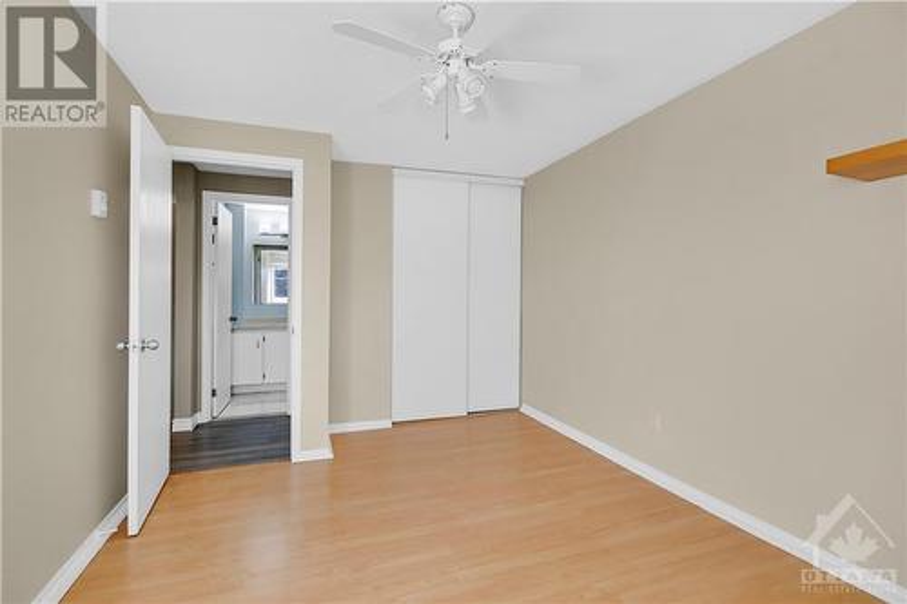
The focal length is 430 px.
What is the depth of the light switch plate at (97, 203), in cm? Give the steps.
Opposite edges: (98, 189), (98, 218)
True span ≈ 14.3 cm
Span in the image = 218 - 189 = 29 px
Depth = focal length · true span / span in the image = 430 · 14.3 / 29 = 212.0 cm
